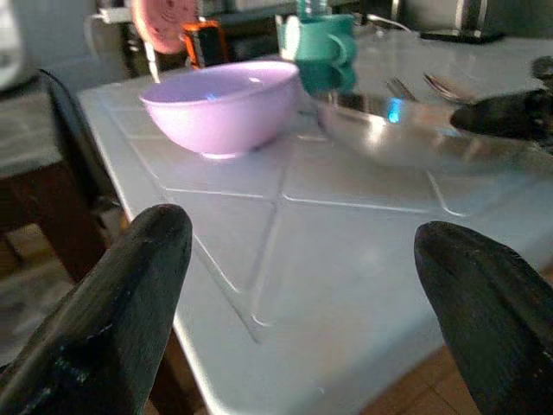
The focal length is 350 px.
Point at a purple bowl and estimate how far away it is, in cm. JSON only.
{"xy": [219, 111], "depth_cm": 26.4}
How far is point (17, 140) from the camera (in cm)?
45.9
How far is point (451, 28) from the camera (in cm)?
80.2
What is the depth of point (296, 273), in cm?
18.7
